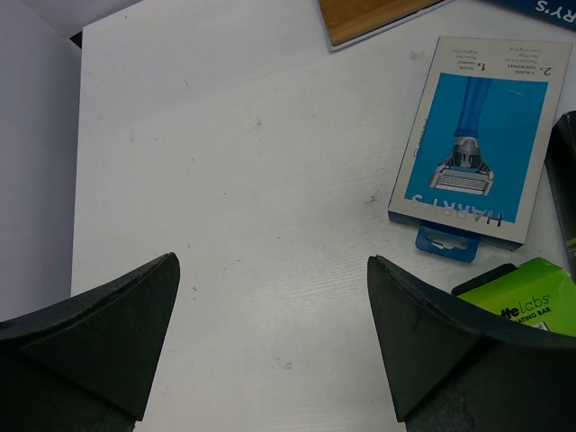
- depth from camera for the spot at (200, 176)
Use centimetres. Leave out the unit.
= 43.9
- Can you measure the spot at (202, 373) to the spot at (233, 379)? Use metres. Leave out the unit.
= 0.038
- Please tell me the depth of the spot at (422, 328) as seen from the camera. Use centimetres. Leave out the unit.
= 9.0
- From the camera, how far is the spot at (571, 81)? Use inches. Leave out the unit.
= 13.0
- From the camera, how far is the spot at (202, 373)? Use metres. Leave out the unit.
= 0.376
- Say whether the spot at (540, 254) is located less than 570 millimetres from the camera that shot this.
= yep
